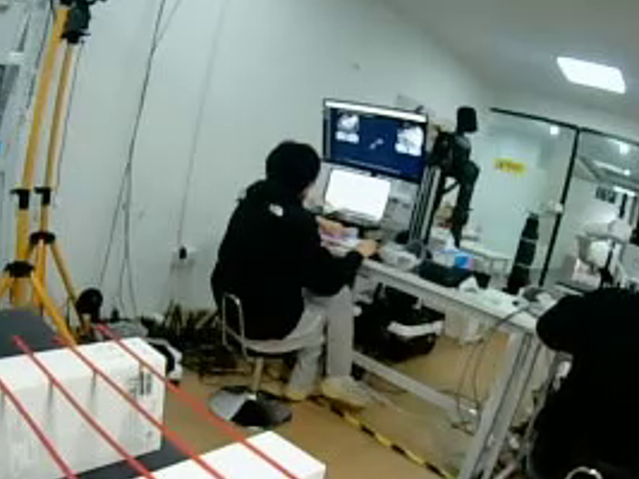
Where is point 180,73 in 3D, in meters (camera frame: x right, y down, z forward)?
(-0.791, -1.000, 2.777)

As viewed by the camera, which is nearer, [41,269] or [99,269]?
[41,269]

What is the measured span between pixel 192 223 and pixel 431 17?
109.15 inches

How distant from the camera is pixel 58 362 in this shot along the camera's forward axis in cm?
41.7

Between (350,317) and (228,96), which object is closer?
(350,317)

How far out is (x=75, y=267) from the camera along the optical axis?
8.268 feet

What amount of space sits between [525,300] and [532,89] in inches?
170.26

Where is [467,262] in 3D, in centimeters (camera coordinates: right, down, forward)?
(58.7, 7.7, 194.9)

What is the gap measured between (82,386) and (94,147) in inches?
93.52

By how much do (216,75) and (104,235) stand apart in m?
1.180

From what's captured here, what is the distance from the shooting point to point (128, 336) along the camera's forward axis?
6.525ft

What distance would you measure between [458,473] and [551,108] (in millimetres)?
4781

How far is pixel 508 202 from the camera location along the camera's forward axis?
5.633 m

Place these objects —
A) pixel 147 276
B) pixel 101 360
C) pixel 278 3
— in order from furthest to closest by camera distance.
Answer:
pixel 278 3, pixel 147 276, pixel 101 360

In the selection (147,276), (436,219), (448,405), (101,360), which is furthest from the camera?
(436,219)

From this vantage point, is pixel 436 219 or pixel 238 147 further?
pixel 436 219

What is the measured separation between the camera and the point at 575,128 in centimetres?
519.4

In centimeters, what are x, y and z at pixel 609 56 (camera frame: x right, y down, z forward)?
(229.8, -161.1, 344.3)

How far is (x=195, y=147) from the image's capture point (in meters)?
2.983

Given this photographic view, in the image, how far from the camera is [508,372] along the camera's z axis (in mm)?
1720

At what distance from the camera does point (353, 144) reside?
2.645 meters

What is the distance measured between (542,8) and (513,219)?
2914 mm

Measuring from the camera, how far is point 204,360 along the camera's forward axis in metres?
2.525
